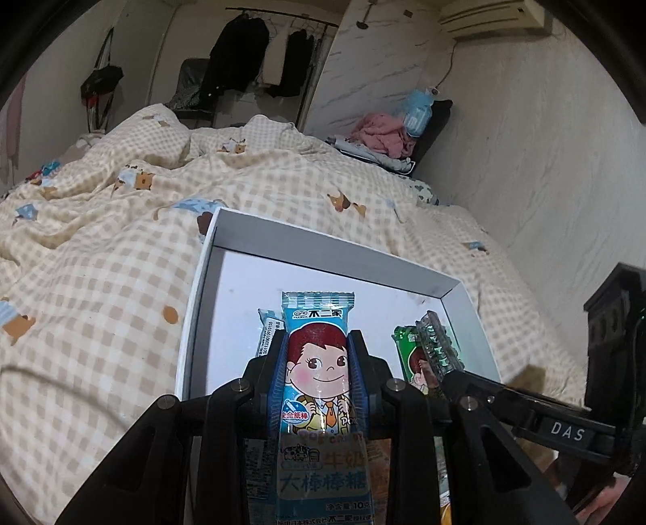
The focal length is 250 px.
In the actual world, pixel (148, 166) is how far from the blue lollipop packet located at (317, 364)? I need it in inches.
around 13.0in

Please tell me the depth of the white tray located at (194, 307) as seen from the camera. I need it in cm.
around 11.2cm

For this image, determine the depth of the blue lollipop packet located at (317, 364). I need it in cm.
around 10.7cm

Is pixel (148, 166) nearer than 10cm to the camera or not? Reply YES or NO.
NO

